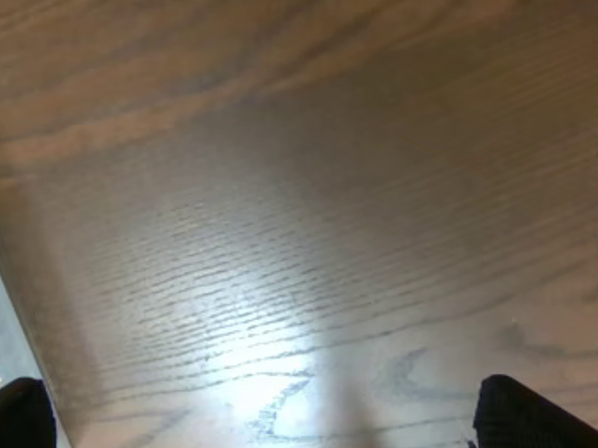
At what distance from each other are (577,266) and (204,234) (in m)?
0.222

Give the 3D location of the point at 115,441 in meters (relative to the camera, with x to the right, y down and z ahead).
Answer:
(-0.129, 0.152, 0.391)

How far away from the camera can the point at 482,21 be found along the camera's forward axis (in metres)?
0.305

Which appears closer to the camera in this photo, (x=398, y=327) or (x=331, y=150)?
(x=331, y=150)

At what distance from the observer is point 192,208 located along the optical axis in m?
0.336

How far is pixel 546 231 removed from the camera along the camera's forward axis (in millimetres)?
343

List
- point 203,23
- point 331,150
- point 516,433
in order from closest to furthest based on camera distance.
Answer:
point 516,433
point 203,23
point 331,150

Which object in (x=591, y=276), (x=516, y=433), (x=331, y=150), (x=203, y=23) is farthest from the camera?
(x=591, y=276)

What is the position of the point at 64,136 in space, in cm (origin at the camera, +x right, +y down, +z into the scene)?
(-13.7, -5.1, 32.1)

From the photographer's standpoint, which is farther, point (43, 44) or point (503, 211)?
point (503, 211)

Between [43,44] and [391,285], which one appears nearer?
[43,44]

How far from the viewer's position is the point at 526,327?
0.363m

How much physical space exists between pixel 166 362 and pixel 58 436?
9.3cm

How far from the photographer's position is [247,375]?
14.71 inches

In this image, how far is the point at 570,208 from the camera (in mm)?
338

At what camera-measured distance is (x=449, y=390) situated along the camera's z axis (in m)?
0.378

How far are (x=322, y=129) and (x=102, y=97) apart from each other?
0.126m

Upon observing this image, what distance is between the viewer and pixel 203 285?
13.87 inches

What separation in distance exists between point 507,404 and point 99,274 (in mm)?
305

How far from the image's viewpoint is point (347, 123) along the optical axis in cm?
32.1

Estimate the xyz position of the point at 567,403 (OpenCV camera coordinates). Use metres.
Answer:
(0.171, 0.115, 0.381)

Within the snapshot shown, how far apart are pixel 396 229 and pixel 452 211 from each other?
1.32 inches

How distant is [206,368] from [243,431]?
0.054 meters
